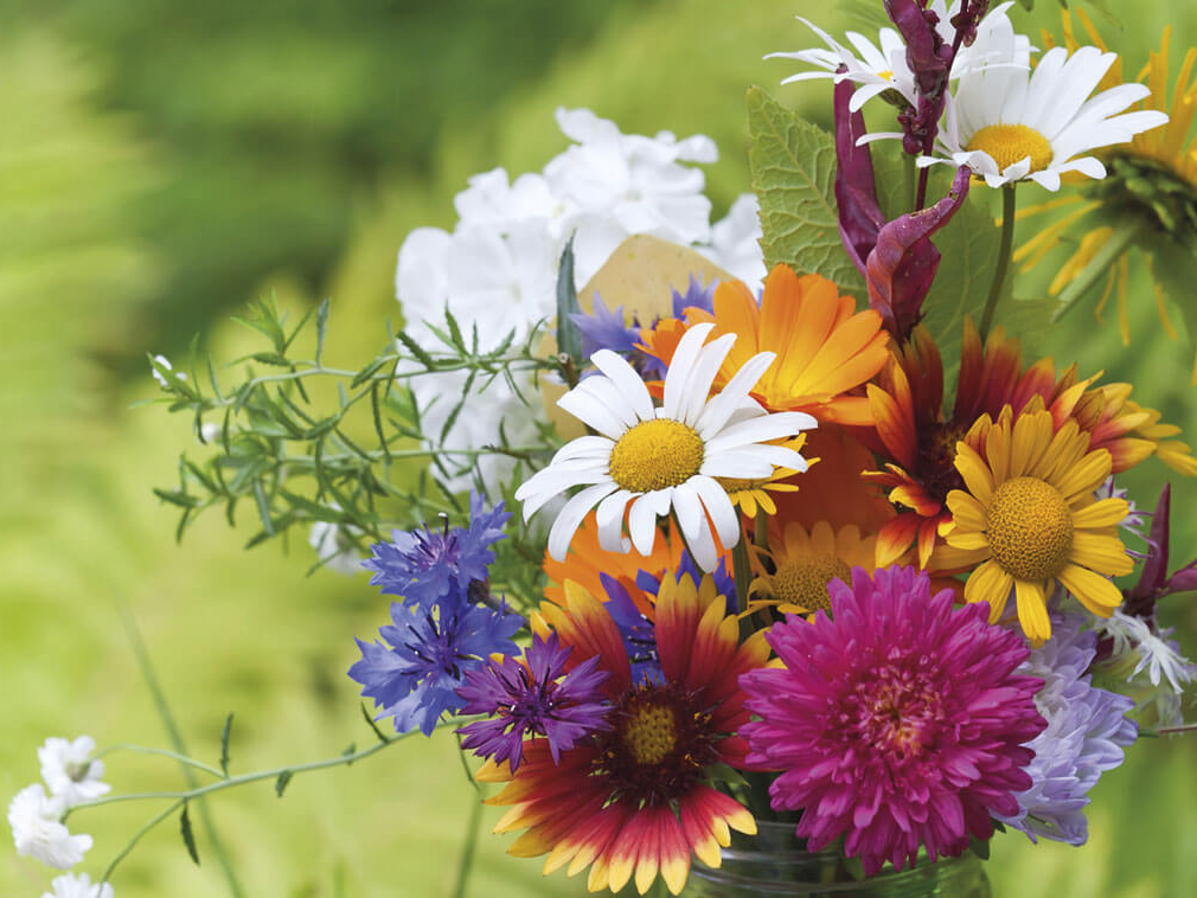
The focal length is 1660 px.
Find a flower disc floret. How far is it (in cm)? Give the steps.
Pixel: (1030, 528)
Edge pixels: (1017, 478), (1041, 578)
Size in pixels = sqrt((1041 - 1017)**2 + (578 - 478)**2) = 103 px
Physical size ~ 1.6 cm
Distance = focal length * physical size / size in pixels = 1660 * 1.6 / 103 = 25.8 cm
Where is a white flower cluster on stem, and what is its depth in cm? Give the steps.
Pixel: (527, 263)
Edge pixels: (411, 389), (702, 135)
Size in pixels = sqrt((702 - 411)**2 + (389 - 135)**2) = 386 px
Physical size ~ 7.8 cm
Distance = focal length * physical size / size in pixels = 1660 * 7.8 / 386 = 33.5 cm
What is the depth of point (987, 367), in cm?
27.7
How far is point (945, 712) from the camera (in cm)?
24.3
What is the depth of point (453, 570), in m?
0.261
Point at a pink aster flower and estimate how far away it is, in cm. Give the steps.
Pixel: (894, 720)
Edge pixels: (785, 621), (1012, 814)
Size in pixels = sqrt((1012 - 785)**2 + (814 - 621)**2) = 298 px
Physical size ~ 4.4 cm
Distance = focal length * physical size / size in pixels = 1660 * 4.4 / 298 = 24.5 cm
